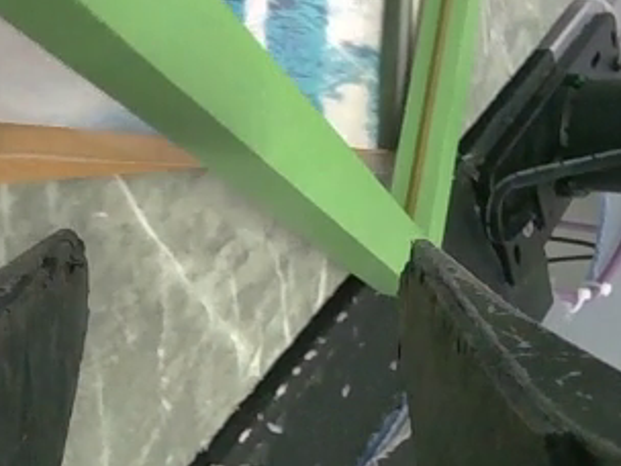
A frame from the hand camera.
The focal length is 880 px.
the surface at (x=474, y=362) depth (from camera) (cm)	9.6
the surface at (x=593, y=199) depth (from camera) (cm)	55.3
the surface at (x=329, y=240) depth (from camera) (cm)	25.0
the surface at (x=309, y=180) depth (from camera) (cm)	21.4
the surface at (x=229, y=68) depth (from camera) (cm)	17.3
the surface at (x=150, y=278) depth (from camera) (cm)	26.6
